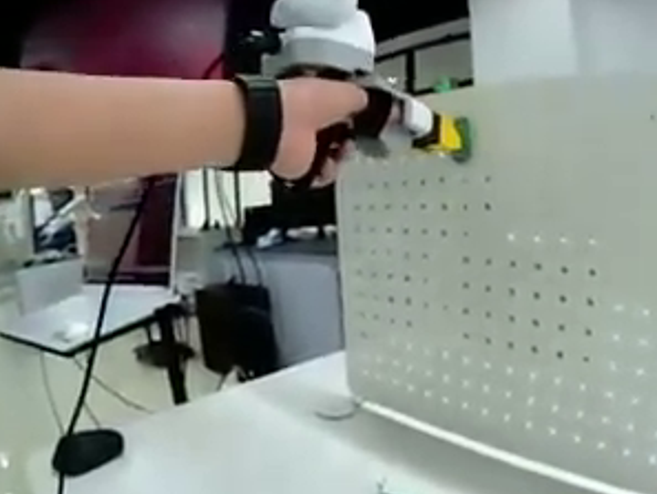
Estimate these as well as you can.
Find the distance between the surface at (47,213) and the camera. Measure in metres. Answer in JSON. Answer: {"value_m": 4.580}
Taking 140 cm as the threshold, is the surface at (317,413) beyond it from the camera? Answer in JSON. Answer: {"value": false}
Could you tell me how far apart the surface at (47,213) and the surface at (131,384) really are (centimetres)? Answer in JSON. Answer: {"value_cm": 293.8}
